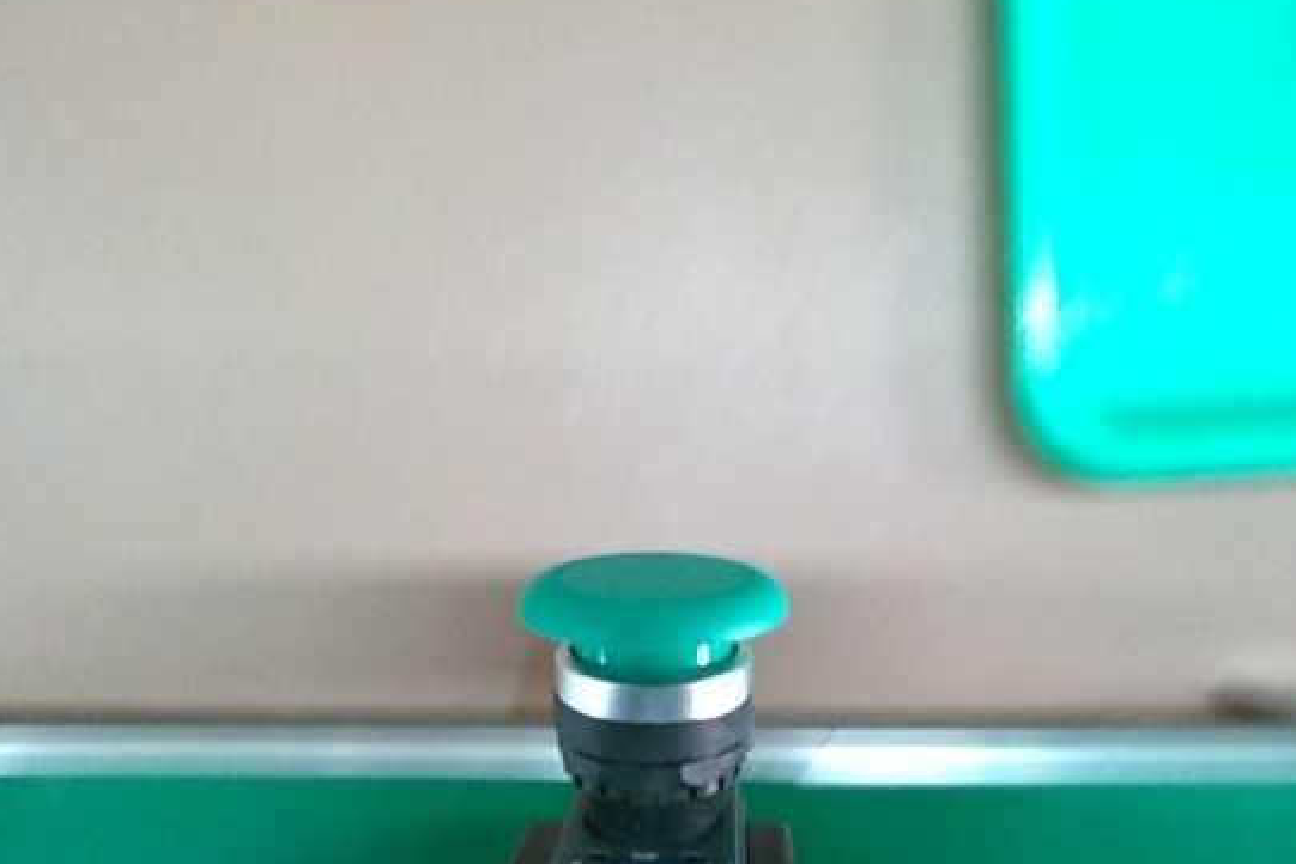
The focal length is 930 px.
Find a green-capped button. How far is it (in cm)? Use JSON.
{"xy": [645, 618], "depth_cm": 12.5}
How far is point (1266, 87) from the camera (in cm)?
25.3
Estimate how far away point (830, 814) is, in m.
0.20
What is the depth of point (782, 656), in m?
0.27
